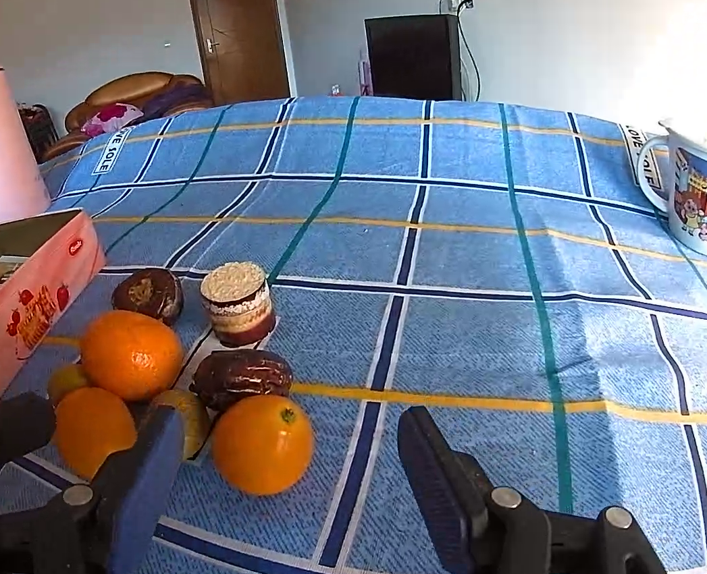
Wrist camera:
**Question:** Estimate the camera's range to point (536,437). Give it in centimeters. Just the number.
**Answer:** 14.4

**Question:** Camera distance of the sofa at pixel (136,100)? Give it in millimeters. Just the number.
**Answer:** 3047

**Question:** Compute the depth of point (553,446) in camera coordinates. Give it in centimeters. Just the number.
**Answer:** 13.9

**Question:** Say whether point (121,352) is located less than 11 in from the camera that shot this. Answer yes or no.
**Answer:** Yes.

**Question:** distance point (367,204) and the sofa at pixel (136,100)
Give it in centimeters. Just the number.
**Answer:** 368.2

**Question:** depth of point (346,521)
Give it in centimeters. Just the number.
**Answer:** 12.3

